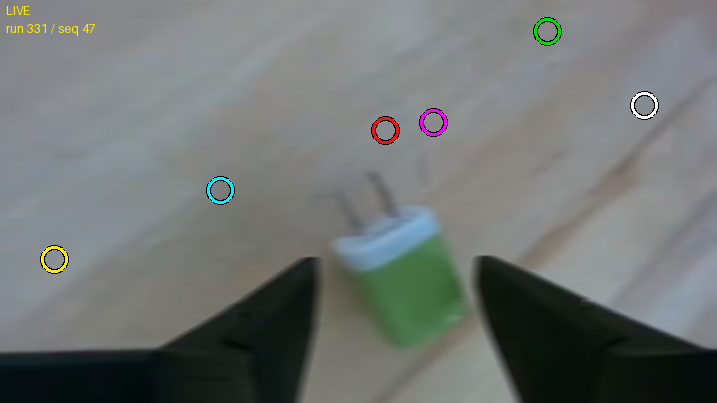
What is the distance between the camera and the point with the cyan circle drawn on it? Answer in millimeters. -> approximately 120 millimetres
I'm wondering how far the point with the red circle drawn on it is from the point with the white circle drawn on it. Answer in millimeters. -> approximately 142 millimetres
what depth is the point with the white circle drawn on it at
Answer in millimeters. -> approximately 181 millimetres
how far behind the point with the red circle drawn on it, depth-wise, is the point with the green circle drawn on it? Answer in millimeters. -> approximately 23 millimetres
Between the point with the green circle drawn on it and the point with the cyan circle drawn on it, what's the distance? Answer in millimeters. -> approximately 155 millimetres
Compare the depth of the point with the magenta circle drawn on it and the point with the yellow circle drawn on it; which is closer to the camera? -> the point with the yellow circle drawn on it
